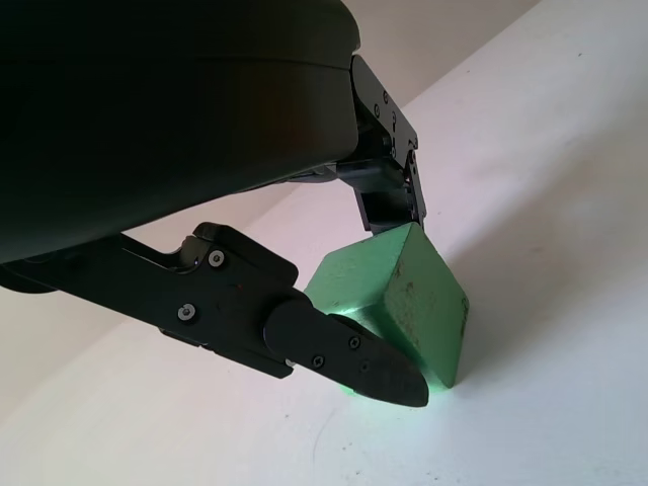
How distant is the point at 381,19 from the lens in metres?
0.45

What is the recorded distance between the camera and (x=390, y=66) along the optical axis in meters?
0.47

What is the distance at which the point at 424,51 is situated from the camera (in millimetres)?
463

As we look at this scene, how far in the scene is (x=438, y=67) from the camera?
47.1 cm

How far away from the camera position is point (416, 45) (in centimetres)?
46.1

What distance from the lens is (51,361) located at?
1.790 feet
